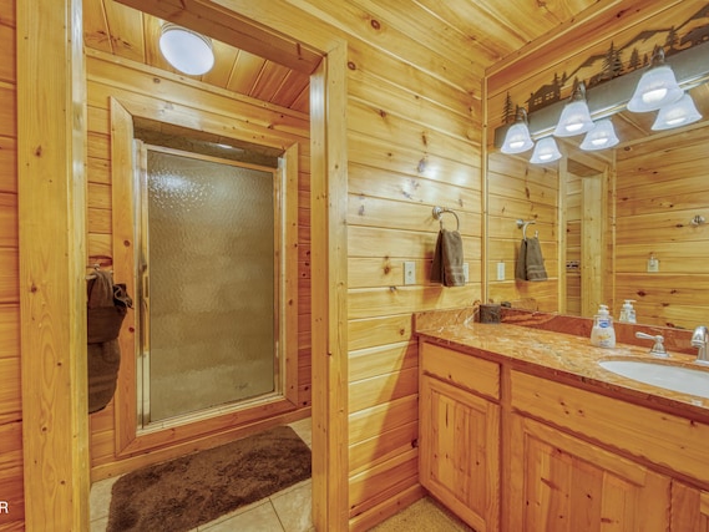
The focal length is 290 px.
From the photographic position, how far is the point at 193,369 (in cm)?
201

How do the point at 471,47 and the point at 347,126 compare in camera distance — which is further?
the point at 471,47

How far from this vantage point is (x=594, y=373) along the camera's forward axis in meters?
0.95

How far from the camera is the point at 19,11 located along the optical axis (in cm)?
76

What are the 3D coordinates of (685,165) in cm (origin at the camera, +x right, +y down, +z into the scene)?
(134, -41, 120)

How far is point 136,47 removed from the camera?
161 centimetres

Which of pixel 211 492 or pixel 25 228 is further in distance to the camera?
pixel 211 492

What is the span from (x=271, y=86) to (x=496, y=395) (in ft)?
7.25

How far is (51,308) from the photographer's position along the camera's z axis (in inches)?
30.9

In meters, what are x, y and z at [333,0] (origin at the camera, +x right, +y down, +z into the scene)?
(-0.09, -1.14, 1.26)

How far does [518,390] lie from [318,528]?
3.56 feet

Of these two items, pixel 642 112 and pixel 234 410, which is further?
pixel 234 410

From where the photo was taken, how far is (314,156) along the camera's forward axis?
1311mm

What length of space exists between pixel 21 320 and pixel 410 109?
1.69 m

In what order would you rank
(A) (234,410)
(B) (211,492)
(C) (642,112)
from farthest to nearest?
(A) (234,410) > (B) (211,492) > (C) (642,112)

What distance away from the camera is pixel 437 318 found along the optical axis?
62.8 inches

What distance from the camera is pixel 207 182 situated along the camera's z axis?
2.05 meters

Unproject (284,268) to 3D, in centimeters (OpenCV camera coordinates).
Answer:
(-54, 2, 226)

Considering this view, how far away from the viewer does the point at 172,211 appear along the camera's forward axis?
1.94 metres

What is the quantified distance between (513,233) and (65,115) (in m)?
2.04

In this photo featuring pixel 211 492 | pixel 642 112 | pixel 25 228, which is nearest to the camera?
pixel 25 228

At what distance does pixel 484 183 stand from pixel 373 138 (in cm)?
82

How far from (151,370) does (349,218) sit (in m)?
1.64
